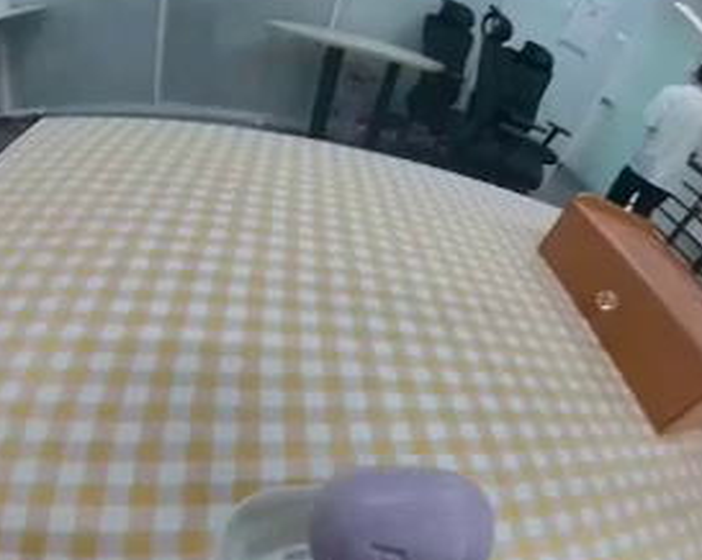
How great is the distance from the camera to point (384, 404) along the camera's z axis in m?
0.197

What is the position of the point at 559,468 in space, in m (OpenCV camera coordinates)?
(0.124, 0.107, 0.187)

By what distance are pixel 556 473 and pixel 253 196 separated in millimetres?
310

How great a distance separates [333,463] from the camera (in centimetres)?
16.2

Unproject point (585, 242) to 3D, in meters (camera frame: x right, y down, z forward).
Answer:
(0.230, -0.048, 0.355)

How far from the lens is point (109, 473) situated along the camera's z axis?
0.443 ft

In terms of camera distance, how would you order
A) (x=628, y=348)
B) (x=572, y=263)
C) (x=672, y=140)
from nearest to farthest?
1. (x=628, y=348)
2. (x=572, y=263)
3. (x=672, y=140)

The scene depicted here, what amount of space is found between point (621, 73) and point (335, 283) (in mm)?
4128

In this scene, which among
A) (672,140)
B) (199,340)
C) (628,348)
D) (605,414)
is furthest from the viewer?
(672,140)

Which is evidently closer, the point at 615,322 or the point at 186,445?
the point at 186,445

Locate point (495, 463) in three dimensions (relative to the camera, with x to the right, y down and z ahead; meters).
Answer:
(0.078, 0.097, 0.181)

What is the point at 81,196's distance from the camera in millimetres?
287

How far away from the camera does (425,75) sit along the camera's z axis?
2.593m

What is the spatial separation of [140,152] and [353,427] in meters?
0.333

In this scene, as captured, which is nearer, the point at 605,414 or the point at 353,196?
the point at 605,414

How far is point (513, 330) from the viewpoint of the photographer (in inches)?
11.15

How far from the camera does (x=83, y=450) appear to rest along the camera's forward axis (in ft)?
0.459

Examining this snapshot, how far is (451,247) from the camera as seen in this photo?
1.169 ft

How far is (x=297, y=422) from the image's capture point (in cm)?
17.6

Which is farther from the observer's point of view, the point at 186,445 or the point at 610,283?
the point at 610,283

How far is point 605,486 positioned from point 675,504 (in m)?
0.074

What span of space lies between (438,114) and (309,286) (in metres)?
2.787

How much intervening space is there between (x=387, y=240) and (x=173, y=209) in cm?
16.9
